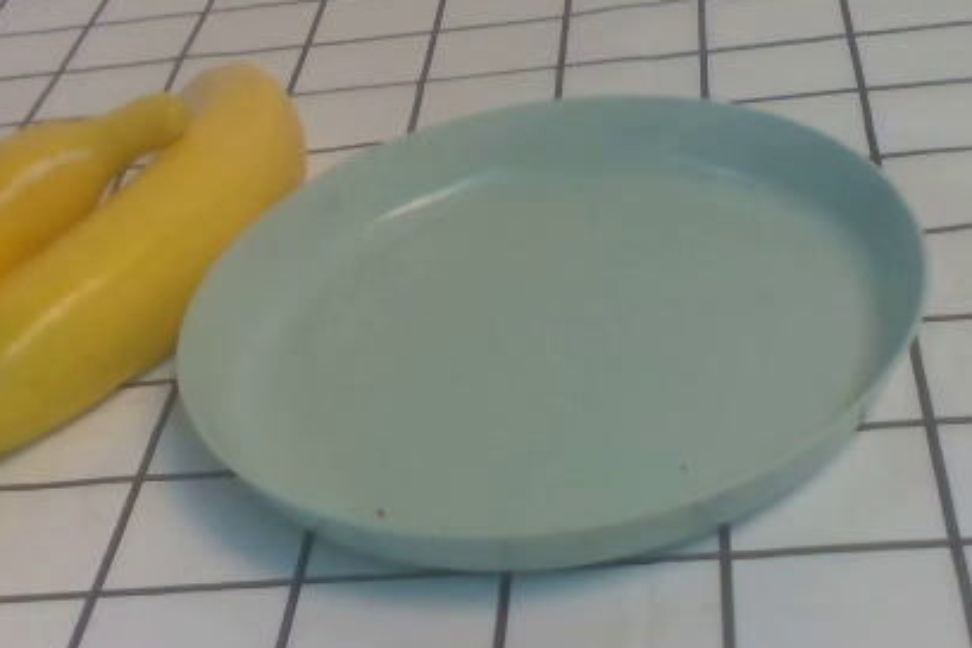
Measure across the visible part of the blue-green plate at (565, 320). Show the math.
Actual span: about 18.3 cm
Opposite edges: (182, 388), (925, 282)
Span in the image = sqrt((925 - 182)^2 + (388 - 282)^2) = 751 px
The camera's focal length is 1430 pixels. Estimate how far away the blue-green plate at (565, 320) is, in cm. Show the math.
Depth = focal length * actual span / span in the image = 1430 * 18.3 / 751 = 34.8 cm
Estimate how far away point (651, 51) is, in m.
0.488
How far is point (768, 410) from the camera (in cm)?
34.0
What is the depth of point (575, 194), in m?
0.421
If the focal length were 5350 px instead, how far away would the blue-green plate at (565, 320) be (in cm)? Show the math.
Depth = focal length * actual span / span in the image = 5350 * 18.3 / 751 = 130.4 cm
